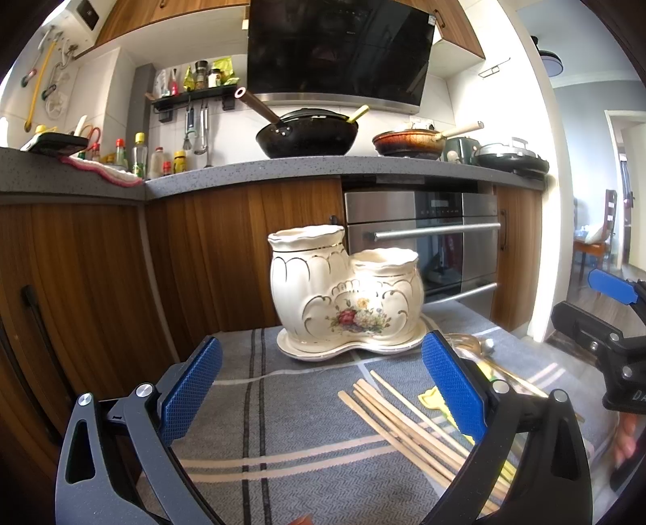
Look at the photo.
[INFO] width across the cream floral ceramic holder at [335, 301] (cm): 16.2
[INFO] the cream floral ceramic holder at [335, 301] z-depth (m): 0.250
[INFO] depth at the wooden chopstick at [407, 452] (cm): 14.3
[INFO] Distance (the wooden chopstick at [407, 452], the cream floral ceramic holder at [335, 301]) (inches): 6.3
